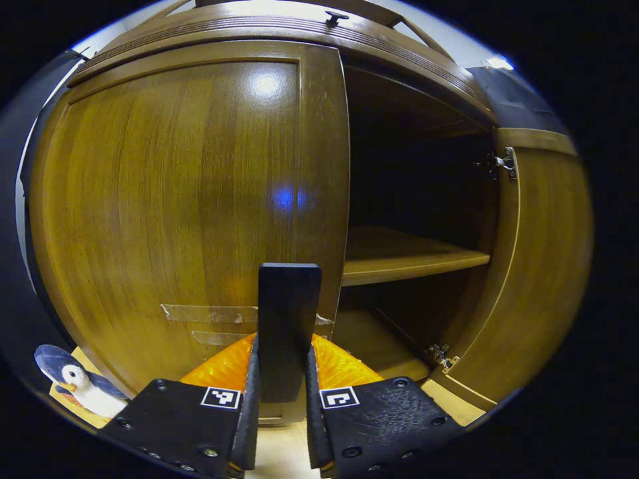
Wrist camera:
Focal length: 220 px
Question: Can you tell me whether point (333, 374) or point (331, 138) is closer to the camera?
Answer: point (333, 374)

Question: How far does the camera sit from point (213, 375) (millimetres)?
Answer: 72 millimeters

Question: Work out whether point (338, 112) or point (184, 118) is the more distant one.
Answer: point (338, 112)

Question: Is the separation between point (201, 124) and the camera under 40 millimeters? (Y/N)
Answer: N

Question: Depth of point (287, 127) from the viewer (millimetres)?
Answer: 106 millimeters

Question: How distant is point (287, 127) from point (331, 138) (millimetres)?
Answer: 27 millimeters

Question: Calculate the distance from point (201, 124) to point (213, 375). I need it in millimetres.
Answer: 152 millimeters

